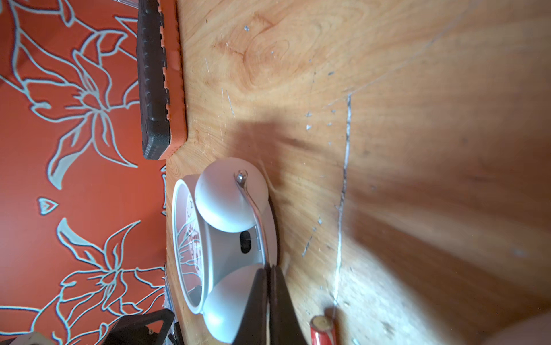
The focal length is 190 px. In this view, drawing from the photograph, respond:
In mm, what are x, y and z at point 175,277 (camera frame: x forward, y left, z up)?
(518, 253, -272)

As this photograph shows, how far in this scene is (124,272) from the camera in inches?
23.90

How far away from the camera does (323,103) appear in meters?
0.109

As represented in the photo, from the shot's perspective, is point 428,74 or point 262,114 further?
point 262,114

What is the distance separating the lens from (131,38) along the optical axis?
492 mm

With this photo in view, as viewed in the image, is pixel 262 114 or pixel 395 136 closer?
pixel 395 136

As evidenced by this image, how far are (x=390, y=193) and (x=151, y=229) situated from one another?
714 millimetres

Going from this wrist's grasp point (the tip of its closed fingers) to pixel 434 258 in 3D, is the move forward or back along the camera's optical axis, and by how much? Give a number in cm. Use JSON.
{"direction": "back", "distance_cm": 2.3}

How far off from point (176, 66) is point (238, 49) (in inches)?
8.38

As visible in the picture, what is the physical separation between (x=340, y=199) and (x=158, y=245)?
2.351 feet

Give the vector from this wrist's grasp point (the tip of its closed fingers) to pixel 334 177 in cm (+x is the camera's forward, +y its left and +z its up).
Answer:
(1.0, -3.5, 4.6)

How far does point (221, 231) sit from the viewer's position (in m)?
0.123

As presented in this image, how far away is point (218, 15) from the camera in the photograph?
0.217 metres

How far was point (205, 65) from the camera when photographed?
256mm

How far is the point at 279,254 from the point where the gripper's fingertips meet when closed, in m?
0.053

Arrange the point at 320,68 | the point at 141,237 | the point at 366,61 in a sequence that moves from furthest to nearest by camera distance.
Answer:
the point at 141,237 > the point at 320,68 > the point at 366,61

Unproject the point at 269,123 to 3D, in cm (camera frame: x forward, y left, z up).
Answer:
(15.0, 0.0, 3.2)

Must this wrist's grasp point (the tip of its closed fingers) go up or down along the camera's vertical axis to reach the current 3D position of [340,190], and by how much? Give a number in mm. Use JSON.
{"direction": "up", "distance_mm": 40}

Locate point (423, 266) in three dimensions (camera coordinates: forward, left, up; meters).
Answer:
(0.074, -0.060, -0.035)

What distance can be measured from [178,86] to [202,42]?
0.346ft

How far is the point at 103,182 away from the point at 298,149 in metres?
0.621

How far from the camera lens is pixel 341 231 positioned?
0.338ft

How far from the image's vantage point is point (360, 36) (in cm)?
9.0

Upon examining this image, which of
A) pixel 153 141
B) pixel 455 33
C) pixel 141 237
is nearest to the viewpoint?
pixel 455 33

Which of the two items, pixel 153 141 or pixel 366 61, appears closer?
pixel 366 61

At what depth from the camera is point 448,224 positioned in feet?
0.223

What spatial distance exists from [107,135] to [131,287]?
1.509 feet
